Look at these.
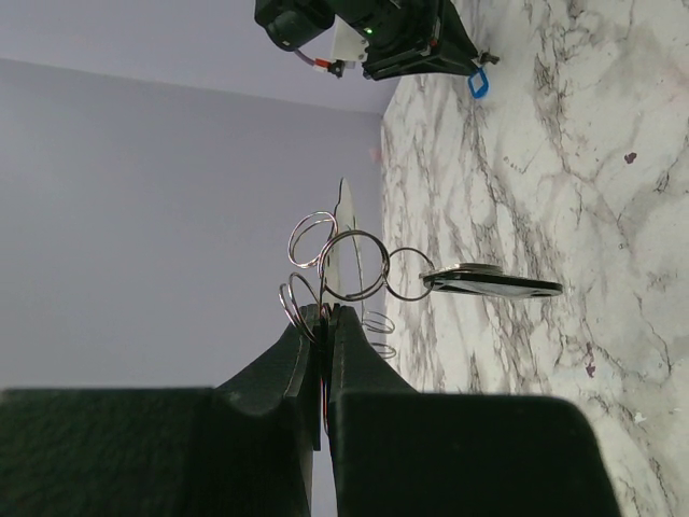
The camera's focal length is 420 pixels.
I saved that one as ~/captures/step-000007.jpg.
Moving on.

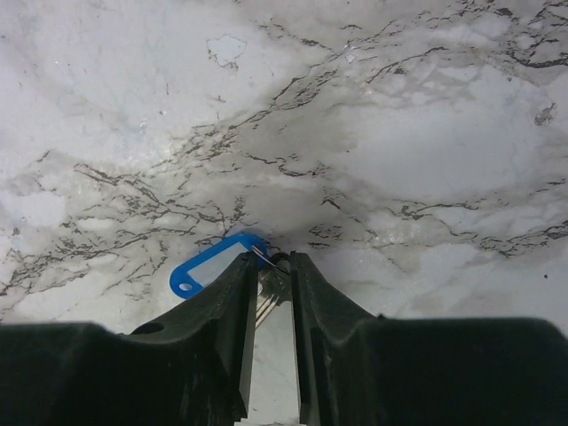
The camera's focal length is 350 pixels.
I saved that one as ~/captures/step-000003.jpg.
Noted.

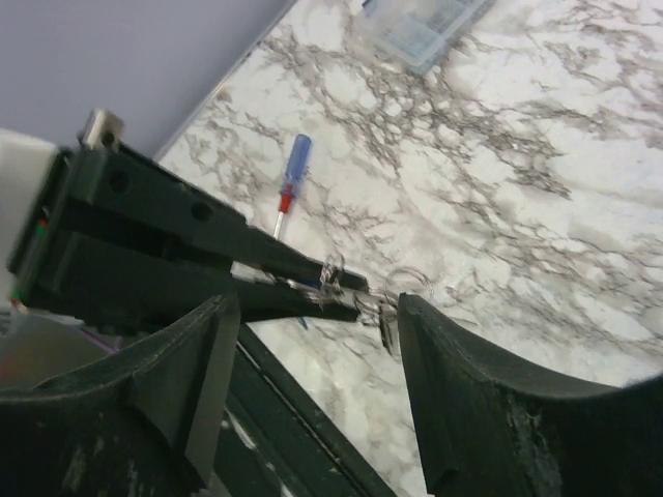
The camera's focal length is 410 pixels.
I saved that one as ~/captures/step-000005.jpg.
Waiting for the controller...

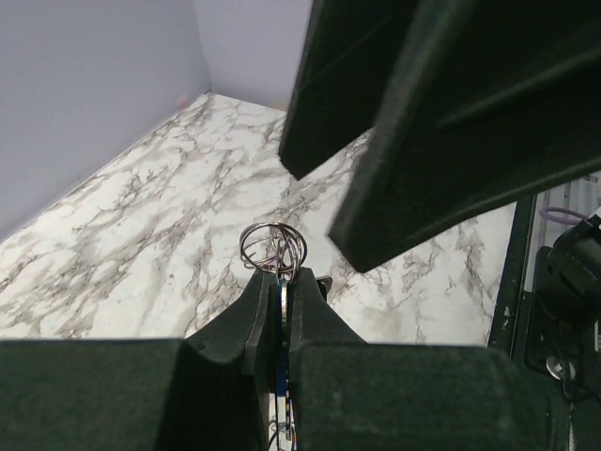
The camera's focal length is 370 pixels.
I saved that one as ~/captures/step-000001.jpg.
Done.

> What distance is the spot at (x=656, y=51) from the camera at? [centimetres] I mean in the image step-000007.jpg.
27.4 cm
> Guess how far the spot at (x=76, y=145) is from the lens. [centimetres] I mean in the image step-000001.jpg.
64.9 cm
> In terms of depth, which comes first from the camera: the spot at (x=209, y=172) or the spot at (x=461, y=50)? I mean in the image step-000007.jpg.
the spot at (x=461, y=50)
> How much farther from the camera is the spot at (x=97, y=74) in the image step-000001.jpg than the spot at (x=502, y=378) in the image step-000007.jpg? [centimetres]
22.6 cm
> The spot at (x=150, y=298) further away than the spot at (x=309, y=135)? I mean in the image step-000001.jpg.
yes
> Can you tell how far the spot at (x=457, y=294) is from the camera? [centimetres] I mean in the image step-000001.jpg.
49.5 cm
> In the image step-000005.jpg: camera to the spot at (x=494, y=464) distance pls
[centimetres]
6.4 cm
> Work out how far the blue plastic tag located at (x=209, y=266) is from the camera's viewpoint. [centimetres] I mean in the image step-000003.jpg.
16.1 cm
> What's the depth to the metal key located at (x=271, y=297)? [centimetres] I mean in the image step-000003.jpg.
16.2 cm
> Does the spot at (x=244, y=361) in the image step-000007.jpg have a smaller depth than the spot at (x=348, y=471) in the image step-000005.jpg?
no
